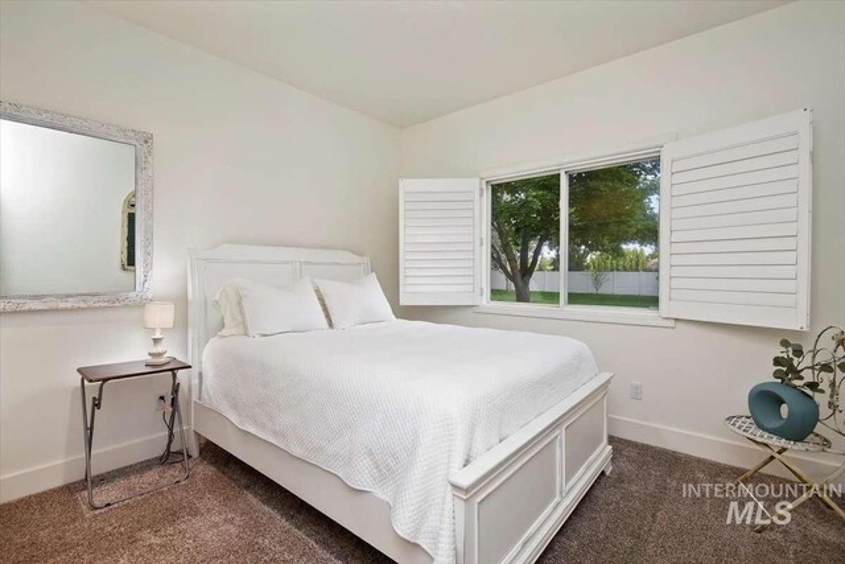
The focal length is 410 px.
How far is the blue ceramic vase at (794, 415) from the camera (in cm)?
196.8
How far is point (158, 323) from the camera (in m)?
2.389
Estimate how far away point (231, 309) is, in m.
2.703
